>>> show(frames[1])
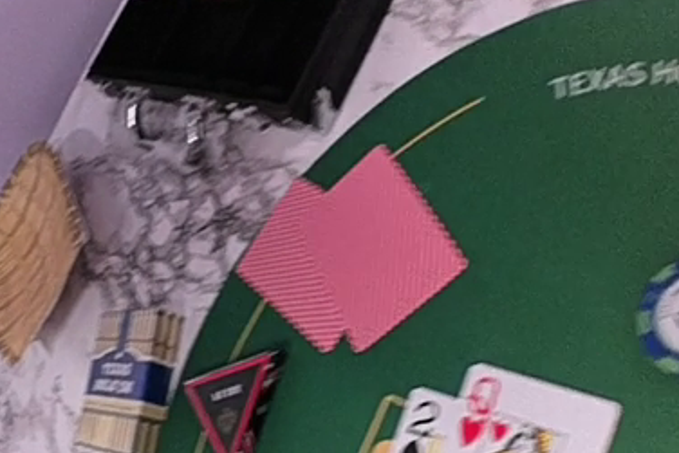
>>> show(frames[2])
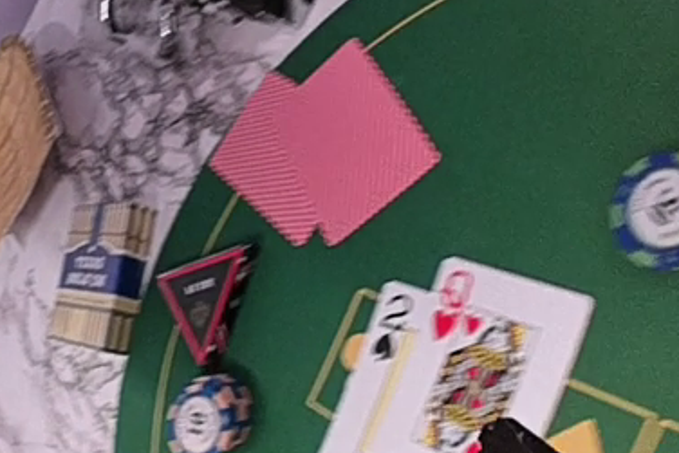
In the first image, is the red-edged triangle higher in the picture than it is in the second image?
No
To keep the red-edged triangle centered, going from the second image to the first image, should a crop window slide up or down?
Down
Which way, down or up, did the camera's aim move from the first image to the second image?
Down
